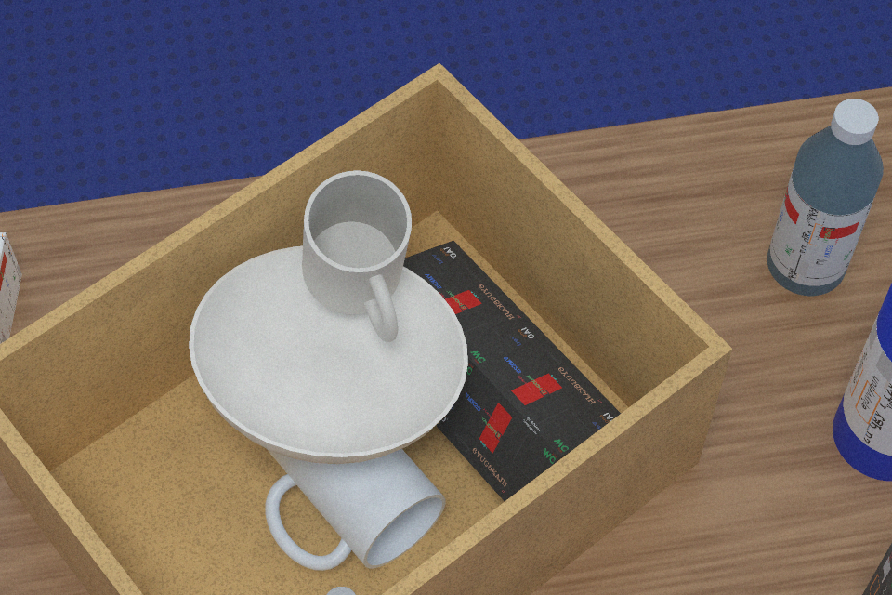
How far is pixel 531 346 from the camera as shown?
1239 millimetres

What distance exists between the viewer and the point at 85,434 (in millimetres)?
1263

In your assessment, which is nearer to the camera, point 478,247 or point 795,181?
point 795,181

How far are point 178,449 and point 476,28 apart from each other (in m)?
1.20

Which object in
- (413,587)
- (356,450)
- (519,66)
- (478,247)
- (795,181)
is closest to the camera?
(413,587)

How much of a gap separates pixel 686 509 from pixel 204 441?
352 millimetres

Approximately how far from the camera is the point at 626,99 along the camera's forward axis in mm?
2297

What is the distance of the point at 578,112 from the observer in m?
2.29

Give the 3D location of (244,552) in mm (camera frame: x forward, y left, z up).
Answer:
(1236, 142, -180)

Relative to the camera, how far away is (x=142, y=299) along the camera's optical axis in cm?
118.7

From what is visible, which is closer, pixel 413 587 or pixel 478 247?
pixel 413 587

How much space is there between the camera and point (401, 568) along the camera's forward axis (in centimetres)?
123.0

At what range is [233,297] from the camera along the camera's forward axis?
121.1 cm

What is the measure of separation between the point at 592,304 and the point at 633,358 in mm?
48

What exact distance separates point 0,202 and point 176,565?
3.581ft

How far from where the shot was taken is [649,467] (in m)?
1.20

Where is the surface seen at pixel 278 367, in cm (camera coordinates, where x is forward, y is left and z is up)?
(121.2, 11.6, -4.8)
